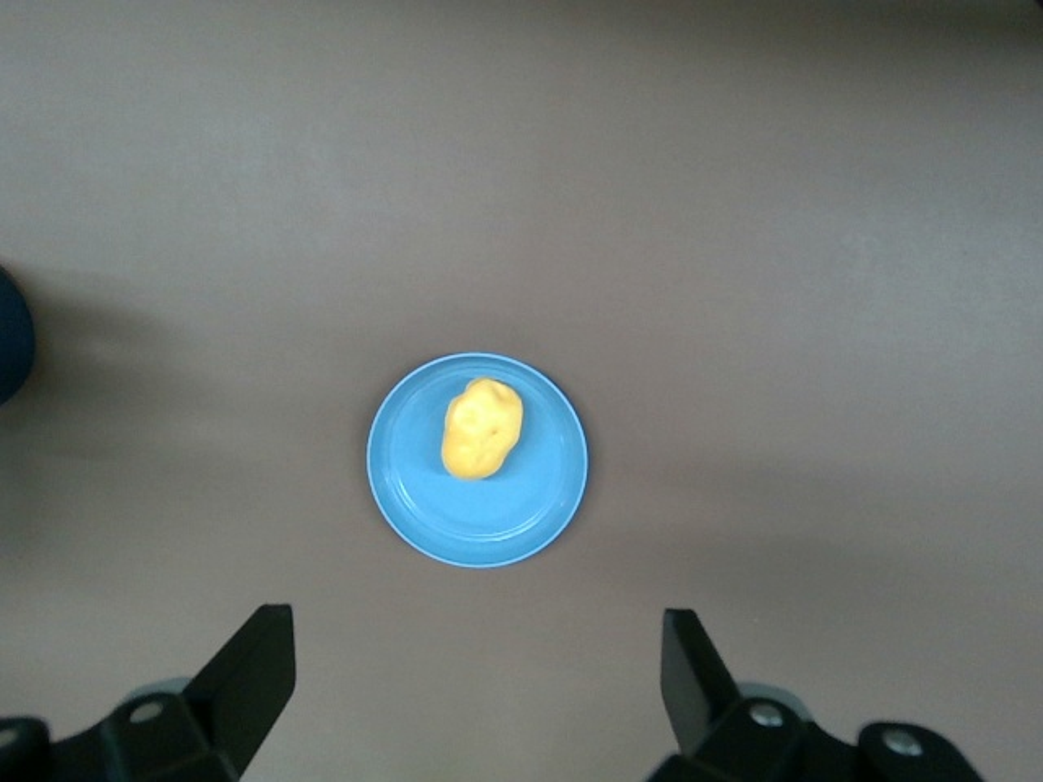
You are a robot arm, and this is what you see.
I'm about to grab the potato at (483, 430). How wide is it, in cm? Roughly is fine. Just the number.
7
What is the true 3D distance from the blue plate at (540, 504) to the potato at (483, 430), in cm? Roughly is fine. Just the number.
11
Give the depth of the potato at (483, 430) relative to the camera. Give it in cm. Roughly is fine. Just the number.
53
